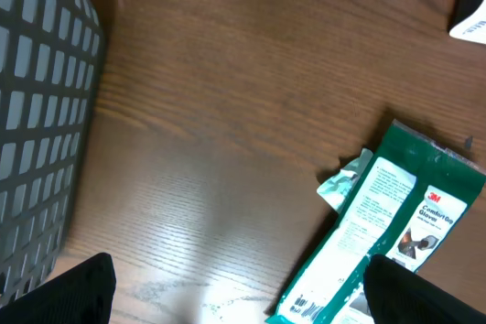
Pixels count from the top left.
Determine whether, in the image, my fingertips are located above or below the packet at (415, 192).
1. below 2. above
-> 1
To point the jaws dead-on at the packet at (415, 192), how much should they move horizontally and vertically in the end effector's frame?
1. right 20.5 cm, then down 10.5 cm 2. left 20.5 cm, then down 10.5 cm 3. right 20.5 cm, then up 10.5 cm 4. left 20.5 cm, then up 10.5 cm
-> 1
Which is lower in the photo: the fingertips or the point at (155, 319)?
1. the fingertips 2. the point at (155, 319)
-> 2
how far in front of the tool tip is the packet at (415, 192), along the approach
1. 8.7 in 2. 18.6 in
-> 1
